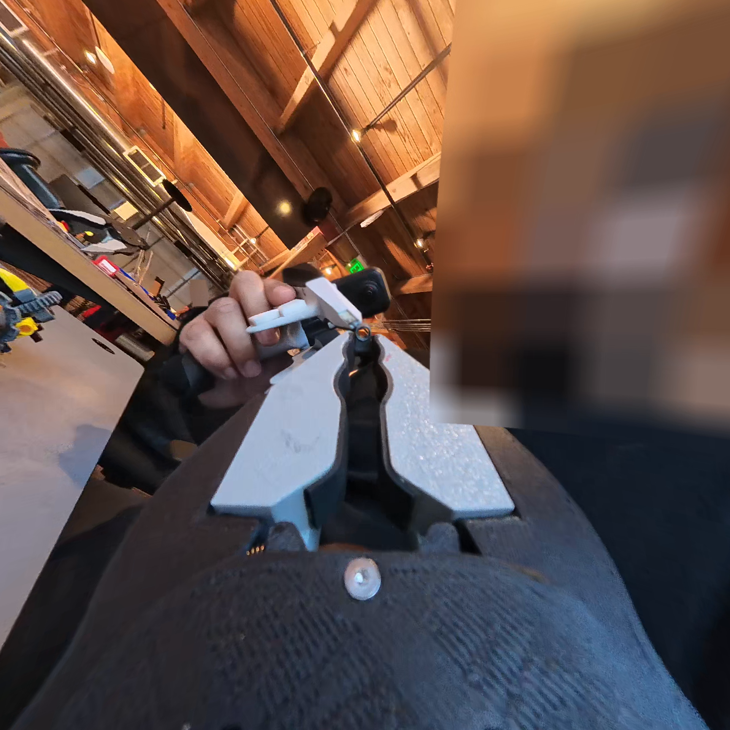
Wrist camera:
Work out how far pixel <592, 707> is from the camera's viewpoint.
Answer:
I'd estimate 0.038m.
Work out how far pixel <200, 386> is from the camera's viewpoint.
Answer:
I'd estimate 0.220m.
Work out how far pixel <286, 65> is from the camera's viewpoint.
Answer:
I'd estimate 3.186m.
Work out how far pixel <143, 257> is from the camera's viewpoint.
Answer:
I'd estimate 4.469m.
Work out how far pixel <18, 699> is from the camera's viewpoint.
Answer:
I'd estimate 0.075m.
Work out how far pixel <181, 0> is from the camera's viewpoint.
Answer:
I'd estimate 3.072m.
